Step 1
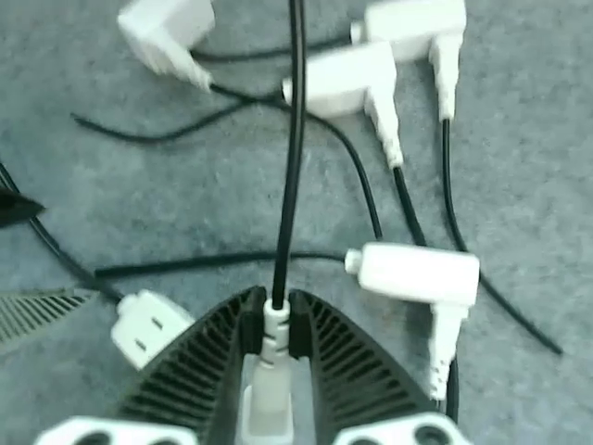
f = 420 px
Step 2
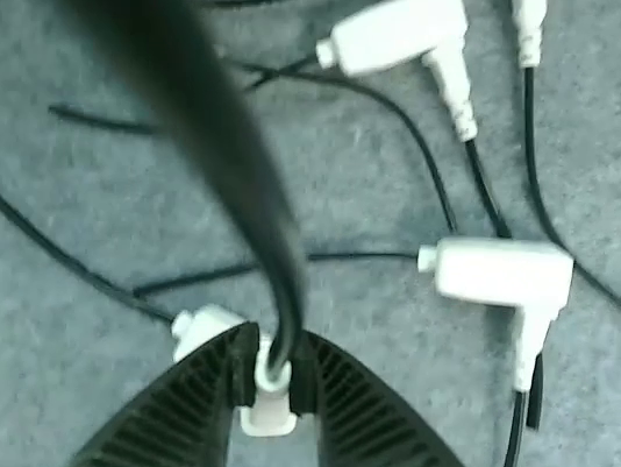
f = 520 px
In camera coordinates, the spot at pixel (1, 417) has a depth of 26 centimeters.
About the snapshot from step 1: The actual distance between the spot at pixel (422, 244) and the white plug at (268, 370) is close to 11 centimeters.
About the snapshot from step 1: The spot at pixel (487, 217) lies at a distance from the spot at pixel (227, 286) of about 13 centimeters.
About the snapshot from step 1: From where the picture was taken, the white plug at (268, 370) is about 12 centimeters away.
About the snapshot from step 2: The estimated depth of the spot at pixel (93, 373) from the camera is 25 centimeters.
